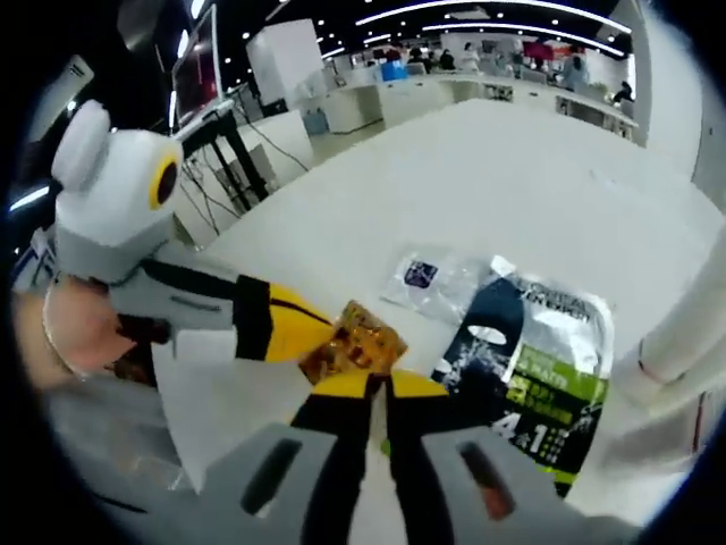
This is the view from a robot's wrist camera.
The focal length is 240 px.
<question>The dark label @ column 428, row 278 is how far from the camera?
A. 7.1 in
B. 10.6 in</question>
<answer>A. 7.1 in</answer>
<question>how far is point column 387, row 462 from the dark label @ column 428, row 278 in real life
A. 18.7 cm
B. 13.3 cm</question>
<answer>B. 13.3 cm</answer>
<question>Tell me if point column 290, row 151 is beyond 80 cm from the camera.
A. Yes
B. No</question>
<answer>A. Yes</answer>
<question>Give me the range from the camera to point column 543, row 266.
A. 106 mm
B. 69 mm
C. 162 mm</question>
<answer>C. 162 mm</answer>
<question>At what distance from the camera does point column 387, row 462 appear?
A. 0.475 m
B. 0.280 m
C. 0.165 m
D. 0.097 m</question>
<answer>D. 0.097 m</answer>
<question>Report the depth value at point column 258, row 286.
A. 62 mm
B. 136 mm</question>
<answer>B. 136 mm</answer>
